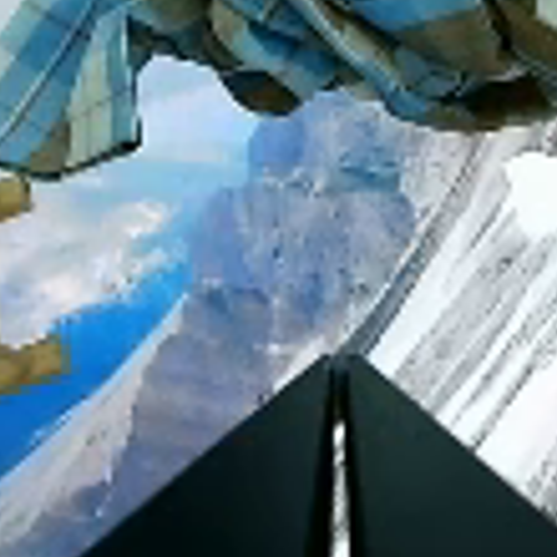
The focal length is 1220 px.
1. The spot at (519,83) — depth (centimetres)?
63.2
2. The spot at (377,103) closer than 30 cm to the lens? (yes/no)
No
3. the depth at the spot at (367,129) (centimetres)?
68.0
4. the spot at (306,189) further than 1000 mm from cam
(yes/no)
No
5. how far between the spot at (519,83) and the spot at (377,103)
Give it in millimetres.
87
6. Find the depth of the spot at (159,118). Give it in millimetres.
712
